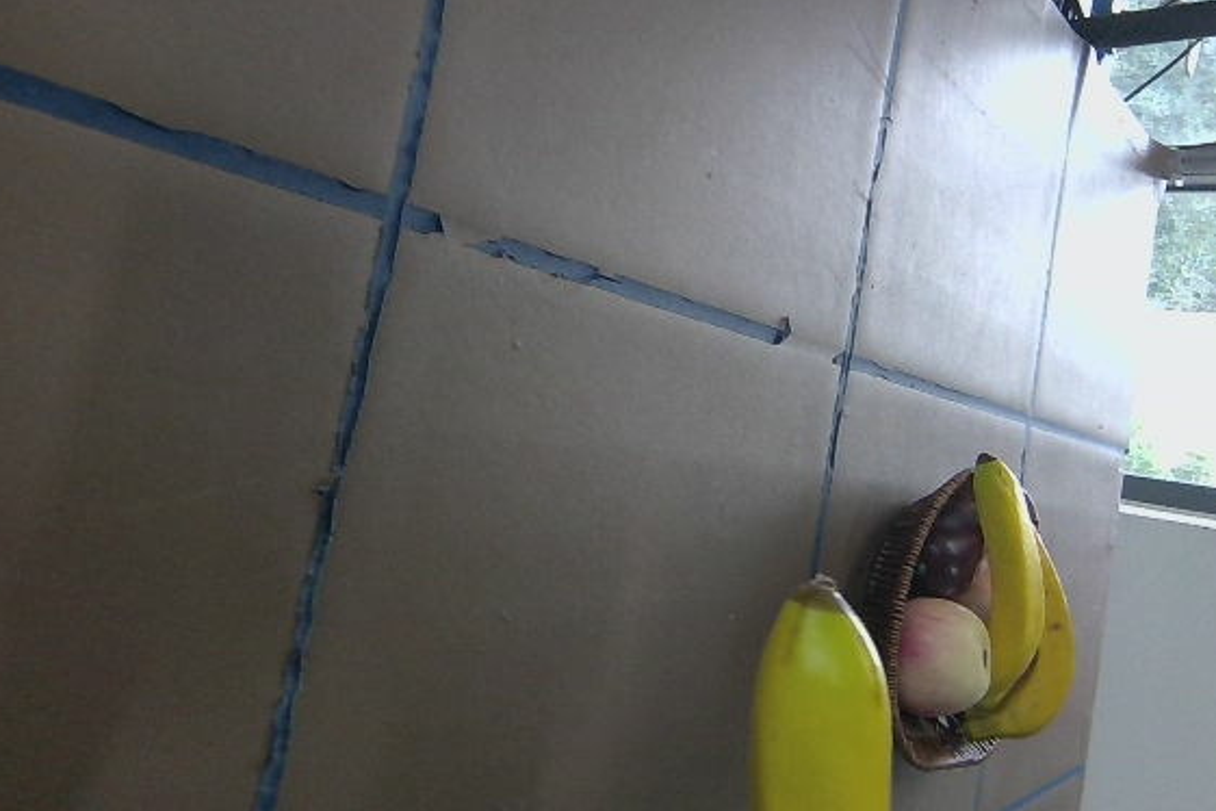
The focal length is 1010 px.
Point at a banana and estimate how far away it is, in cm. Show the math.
Pixel: (1011, 536)
Edge pixels: (1007, 466), (1011, 687)
Apparent span = √((1011 - 1007)² + (687 - 466)²) = 221 px
Real span ≈ 16.0 cm
Distance = focal length × real span / apparent span = 1010 × 16.0 / 221 = 73.1 cm
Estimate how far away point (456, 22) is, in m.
0.414
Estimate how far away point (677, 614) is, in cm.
56.1
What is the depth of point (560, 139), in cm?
46.5
